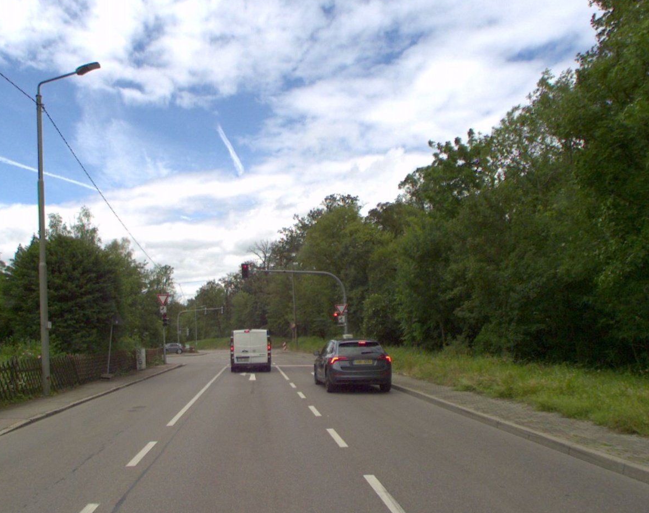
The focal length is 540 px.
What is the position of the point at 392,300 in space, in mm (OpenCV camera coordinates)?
(4569, 3108, 38569)

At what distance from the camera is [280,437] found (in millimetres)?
7995

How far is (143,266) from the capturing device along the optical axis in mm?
35444

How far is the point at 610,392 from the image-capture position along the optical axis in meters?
9.36

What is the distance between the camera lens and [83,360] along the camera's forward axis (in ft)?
57.1

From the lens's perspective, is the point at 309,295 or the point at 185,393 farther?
the point at 309,295

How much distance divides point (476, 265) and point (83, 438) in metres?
18.8

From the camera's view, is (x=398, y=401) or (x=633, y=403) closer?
(x=633, y=403)

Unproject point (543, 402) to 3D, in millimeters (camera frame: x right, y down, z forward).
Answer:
(3866, 2626, 10071)

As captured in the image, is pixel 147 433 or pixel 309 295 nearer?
pixel 147 433

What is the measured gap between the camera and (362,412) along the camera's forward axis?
1093cm

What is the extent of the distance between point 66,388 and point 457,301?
66.9 ft

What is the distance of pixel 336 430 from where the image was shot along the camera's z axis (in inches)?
342

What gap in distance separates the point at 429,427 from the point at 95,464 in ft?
17.9

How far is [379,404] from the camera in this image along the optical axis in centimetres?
1215

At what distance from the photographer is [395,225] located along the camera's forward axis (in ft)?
178

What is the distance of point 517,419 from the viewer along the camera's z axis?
9.21 m

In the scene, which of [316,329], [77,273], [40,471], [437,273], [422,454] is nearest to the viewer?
[40,471]

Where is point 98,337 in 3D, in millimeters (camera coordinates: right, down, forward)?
(-8672, 3005, 19231)

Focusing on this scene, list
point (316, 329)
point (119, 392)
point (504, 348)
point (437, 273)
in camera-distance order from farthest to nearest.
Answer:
point (316, 329), point (437, 273), point (504, 348), point (119, 392)

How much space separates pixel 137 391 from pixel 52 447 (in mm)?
9149

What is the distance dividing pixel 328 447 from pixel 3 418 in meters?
7.13

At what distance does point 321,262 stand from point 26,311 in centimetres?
3503
